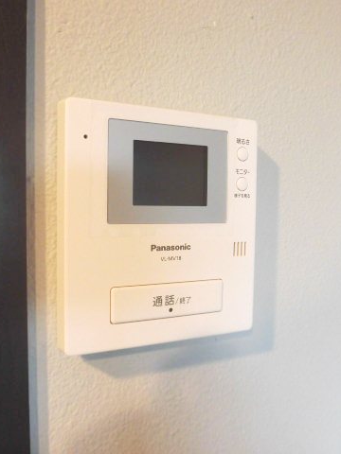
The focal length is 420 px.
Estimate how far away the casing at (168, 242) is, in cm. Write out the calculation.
Endpoints: (156, 107), (156, 345)
True size ≈ 13.8 cm
Apparent size = 345 - 107 = 238 px
Depth = focal length * true size / apparent size = 420 * 13.8 / 238 = 24.4 cm
